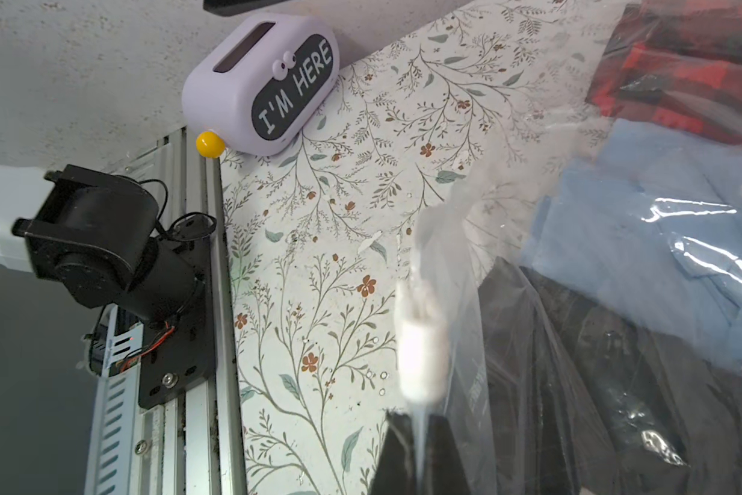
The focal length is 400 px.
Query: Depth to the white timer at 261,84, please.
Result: Depth: 47.3 centimeters.
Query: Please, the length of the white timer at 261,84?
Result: Maybe 21.8 centimeters.
